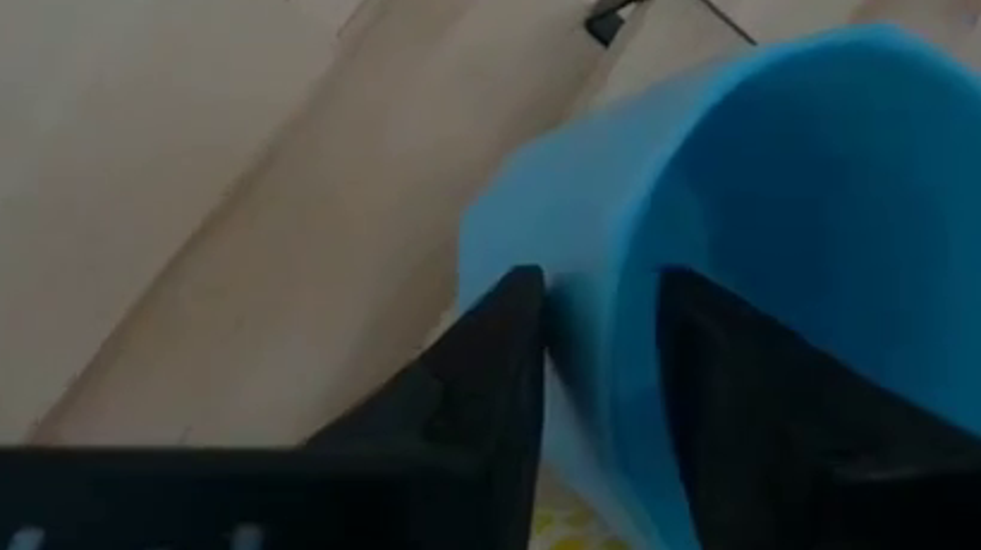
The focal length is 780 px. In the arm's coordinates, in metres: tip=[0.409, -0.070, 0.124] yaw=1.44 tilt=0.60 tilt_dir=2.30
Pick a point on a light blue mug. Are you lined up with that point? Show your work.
Light blue mug: pixel (819, 170)
Where the gripper would land if it went straight down: (395, 277)
Offset right in the picture ≈ 0.049 m
Offset up in the picture ≈ 0.023 m
Picture right, in the arm's axes = (cos(yaw), sin(yaw)) = (cos(1.44), sin(1.44)) = (0.130, 0.991)
Picture up, in the arm's axes = (-sin(yaw), cos(yaw)) = (-0.991, 0.130)
Move = offset right × picture right + offset up × picture up = 0.049 × (0.130, 0.991) + 0.023 × (-0.991, 0.130) = (-0.016, 0.052) m
Goal = tip + move = (0.409, -0.070) + (-0.016, 0.052) = (0.393, -0.018) m
Length of the move = √((-0.016)² + 0.052²) = 0.054 m
Lined up (within 0.02 m)? 0.054 ≥ 0.02, so no
